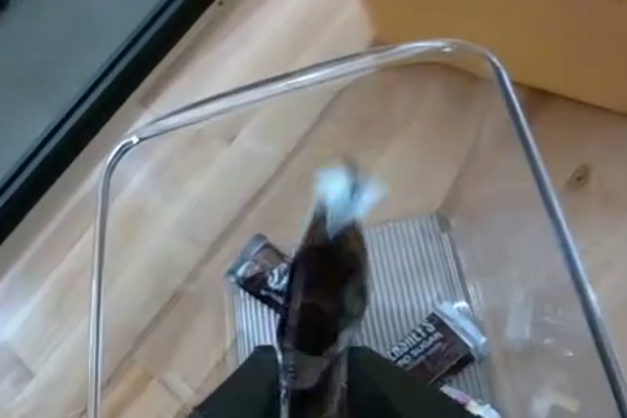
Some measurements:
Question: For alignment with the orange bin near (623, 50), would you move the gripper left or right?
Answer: right

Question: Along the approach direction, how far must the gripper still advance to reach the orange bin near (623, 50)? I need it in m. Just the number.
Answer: 0.135

